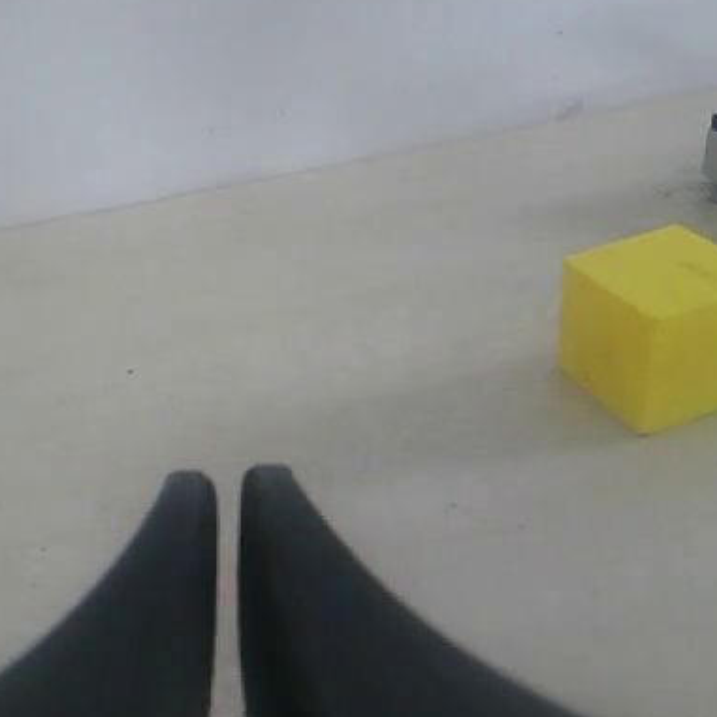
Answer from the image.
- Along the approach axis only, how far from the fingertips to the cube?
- 0.248 m.
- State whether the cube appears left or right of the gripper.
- Right.
